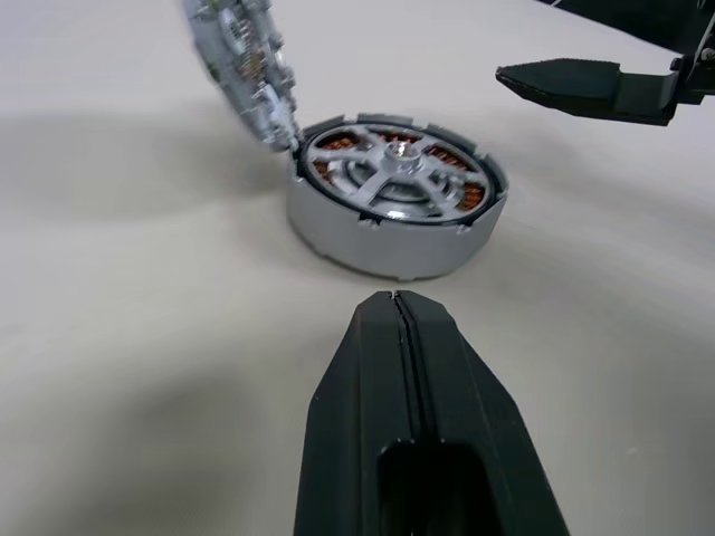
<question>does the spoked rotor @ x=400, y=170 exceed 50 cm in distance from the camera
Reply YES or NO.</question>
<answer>NO.</answer>
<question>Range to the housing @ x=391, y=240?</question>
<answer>About 16.7 cm.</answer>
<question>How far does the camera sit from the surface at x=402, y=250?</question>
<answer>About 16.9 cm.</answer>
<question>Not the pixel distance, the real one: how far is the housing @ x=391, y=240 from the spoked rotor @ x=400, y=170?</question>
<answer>About 3.7 cm.</answer>
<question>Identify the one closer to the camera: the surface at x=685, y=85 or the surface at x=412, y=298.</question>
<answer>The surface at x=412, y=298.</answer>
